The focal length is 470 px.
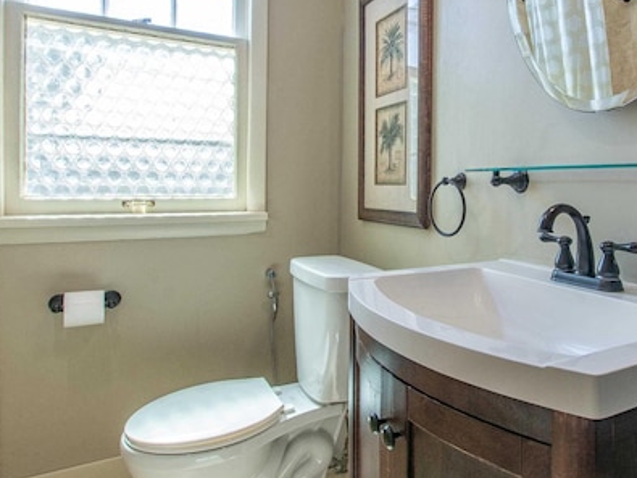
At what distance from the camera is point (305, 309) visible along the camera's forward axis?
1.62m

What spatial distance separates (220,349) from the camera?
1940 millimetres

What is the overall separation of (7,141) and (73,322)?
0.63 meters

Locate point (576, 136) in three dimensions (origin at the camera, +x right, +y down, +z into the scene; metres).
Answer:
(0.56, -0.22, 0.93)

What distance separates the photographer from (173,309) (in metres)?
1.87

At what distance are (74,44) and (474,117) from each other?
1.41 m

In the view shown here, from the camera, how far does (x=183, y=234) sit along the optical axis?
1.83m

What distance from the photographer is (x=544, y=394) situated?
0.49 meters

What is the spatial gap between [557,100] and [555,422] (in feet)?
2.39

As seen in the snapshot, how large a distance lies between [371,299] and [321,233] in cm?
125

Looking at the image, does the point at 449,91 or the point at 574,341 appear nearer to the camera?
the point at 574,341

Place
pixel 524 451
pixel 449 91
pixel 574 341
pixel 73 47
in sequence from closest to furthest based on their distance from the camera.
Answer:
pixel 524 451 → pixel 574 341 → pixel 449 91 → pixel 73 47

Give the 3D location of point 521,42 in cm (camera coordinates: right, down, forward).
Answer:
(48, -47, 101)

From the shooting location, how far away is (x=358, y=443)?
92cm

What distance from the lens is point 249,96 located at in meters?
1.89

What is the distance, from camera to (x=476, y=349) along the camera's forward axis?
557 mm

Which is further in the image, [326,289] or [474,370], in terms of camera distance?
[326,289]

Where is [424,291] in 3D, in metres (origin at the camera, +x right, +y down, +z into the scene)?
(0.23, 0.11, 1.00)

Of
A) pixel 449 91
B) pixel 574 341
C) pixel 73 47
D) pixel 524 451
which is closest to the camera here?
pixel 524 451

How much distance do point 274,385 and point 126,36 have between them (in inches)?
57.4

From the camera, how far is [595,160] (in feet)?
2.90

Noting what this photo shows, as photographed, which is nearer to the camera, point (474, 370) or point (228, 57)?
point (474, 370)

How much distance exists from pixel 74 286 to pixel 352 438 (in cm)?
122
